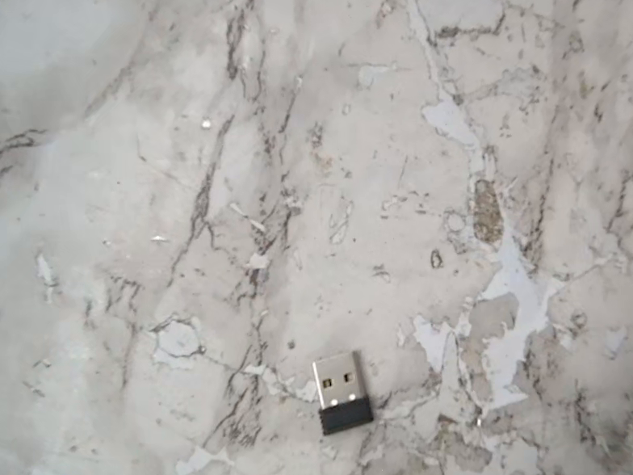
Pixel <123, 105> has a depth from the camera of 6.4 inches.
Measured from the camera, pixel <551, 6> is 6.2 inches away.
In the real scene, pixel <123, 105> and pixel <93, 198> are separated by 1.0 inches, point to point.
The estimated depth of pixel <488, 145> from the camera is 6.1 inches.
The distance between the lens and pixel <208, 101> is 6.4 inches.
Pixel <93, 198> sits 6.4 inches from the camera.
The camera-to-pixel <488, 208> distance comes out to 6.1 inches.
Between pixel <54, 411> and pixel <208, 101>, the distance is 3.5 inches.
